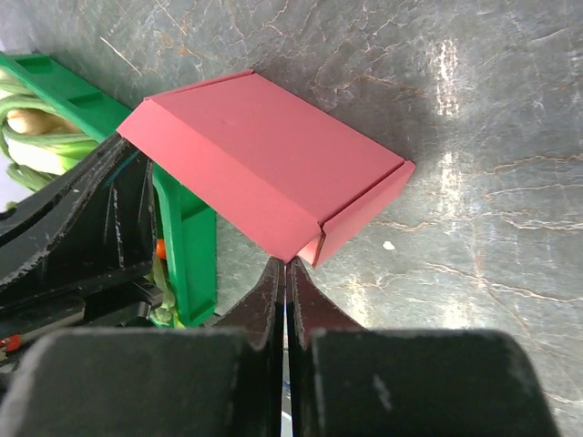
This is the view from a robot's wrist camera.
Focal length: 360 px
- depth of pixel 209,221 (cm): 34.4
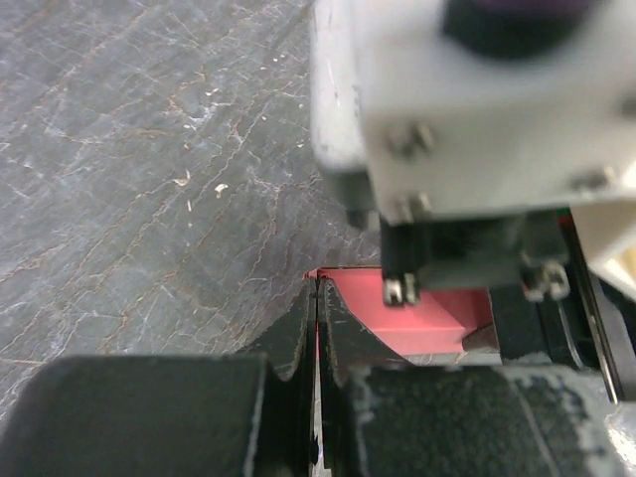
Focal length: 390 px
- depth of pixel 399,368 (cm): 3.4
